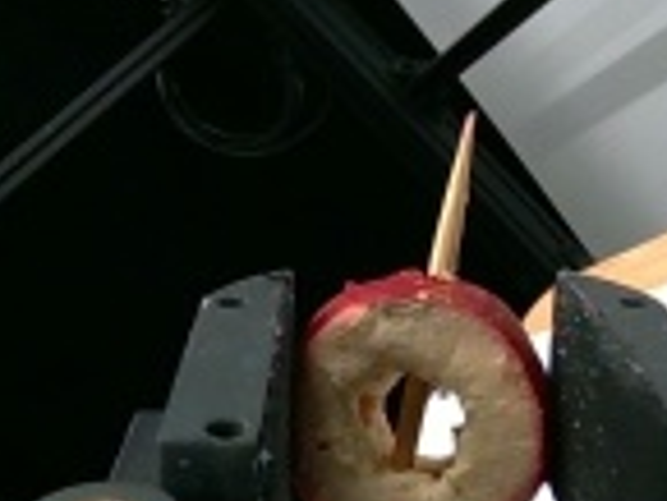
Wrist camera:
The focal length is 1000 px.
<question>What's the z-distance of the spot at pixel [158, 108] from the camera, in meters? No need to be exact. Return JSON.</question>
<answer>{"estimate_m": 1.41}</answer>
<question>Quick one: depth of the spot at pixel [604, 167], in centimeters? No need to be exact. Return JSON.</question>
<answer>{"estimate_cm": 171}</answer>
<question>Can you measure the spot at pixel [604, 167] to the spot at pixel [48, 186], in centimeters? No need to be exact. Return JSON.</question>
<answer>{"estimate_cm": 93}</answer>
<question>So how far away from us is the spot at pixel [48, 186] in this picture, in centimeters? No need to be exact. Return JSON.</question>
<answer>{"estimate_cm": 129}</answer>
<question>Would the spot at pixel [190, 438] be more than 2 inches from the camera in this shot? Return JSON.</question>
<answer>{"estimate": true}</answer>
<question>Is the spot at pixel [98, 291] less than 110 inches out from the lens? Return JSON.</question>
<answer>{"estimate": true}</answer>
